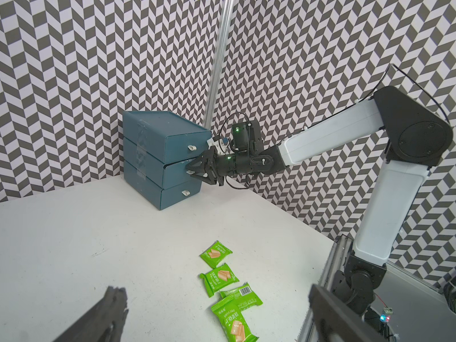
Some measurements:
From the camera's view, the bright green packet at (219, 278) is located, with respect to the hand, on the right.
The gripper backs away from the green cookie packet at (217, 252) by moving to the left.
